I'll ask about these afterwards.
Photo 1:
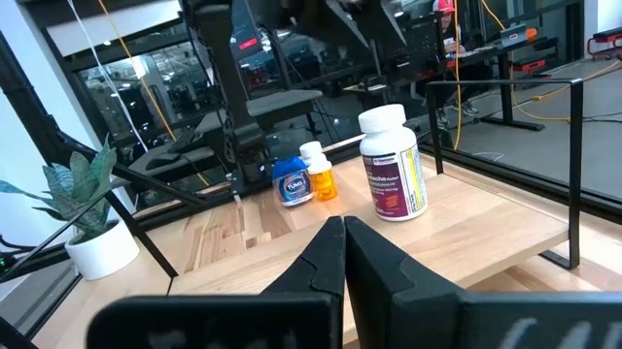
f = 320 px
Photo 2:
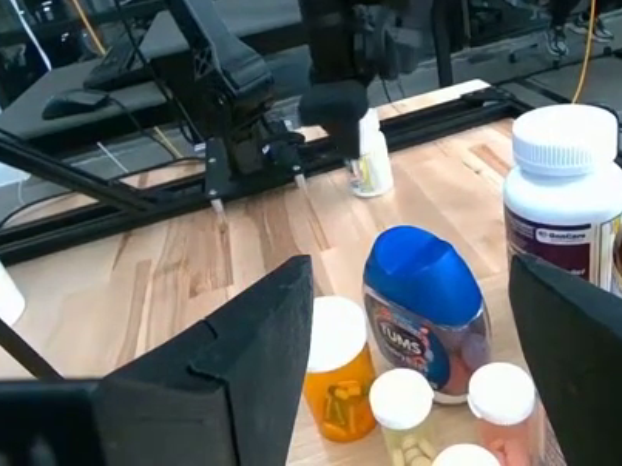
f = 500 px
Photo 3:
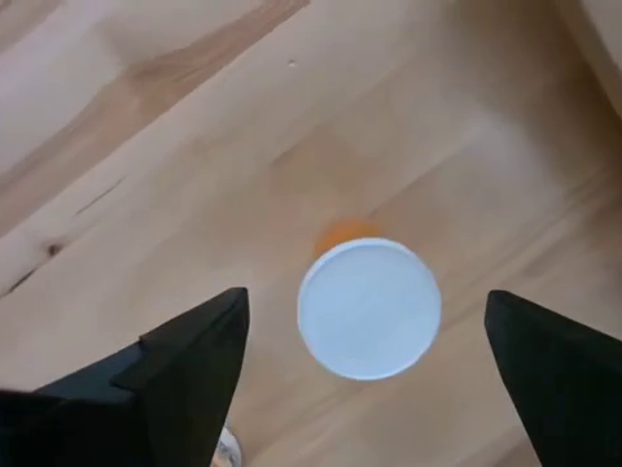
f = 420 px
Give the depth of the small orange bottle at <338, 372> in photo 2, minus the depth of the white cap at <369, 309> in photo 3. 4.2 inches
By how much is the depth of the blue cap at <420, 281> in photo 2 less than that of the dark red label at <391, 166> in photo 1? 4.2 inches
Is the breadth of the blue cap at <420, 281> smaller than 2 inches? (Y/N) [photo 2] Y
